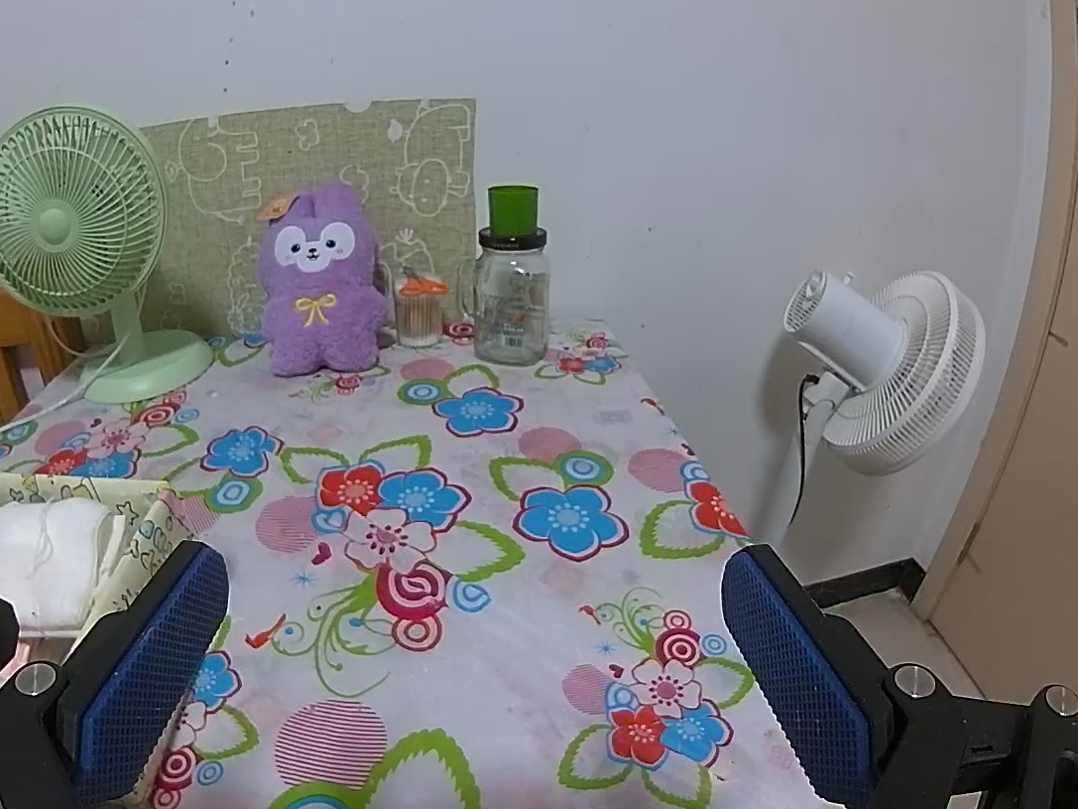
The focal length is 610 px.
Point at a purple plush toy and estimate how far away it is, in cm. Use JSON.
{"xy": [319, 291], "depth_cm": 63.2}
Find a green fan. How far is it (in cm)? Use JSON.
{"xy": [72, 232], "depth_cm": 47.4}
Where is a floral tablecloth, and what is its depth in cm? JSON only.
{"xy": [499, 700], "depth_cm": 28.9}
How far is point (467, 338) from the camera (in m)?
0.731
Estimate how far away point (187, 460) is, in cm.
49.9
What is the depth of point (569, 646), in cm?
32.1
